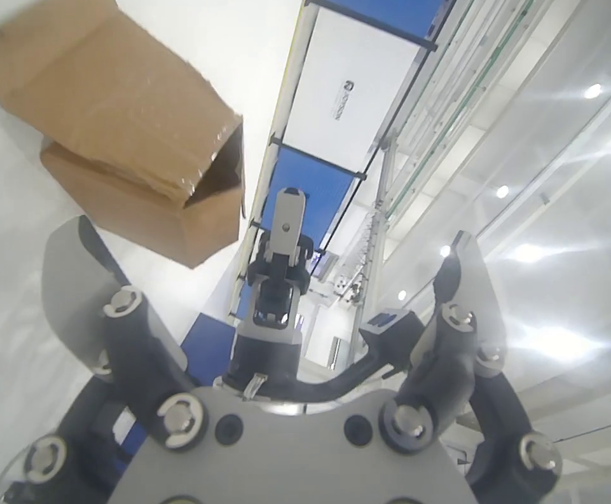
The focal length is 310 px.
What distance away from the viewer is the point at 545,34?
387.8cm

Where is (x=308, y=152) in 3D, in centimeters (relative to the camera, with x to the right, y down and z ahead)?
(3.9, -115.4, 346.8)

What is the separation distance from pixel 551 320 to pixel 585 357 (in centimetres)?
80.4

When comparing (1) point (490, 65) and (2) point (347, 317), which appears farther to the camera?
(2) point (347, 317)

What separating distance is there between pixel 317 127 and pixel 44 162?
3.355 metres

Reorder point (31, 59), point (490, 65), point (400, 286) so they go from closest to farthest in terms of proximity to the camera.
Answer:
1. point (31, 59)
2. point (490, 65)
3. point (400, 286)

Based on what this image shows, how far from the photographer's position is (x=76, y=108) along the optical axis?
12.0cm

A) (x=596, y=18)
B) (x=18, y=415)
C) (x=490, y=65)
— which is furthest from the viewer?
(x=490, y=65)

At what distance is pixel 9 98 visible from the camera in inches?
4.22

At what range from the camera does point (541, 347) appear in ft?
17.129

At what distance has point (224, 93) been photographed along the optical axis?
319mm

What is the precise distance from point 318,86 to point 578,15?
379.9 cm

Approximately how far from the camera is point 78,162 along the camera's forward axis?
5.60 inches

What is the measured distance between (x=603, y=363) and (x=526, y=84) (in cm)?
456.4

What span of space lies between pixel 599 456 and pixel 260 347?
707.3 cm

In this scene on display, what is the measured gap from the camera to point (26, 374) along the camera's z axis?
0.210 m

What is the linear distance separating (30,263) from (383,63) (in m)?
3.098

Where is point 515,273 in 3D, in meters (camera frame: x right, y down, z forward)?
(3.454, 0.360, 5.063)

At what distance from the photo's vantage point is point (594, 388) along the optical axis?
195.98 inches

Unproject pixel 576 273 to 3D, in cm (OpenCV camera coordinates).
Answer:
(401.6, 33.4, 447.8)

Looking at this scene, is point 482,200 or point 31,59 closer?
point 31,59

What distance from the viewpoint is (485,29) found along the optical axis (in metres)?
4.098

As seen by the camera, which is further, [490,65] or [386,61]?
[490,65]
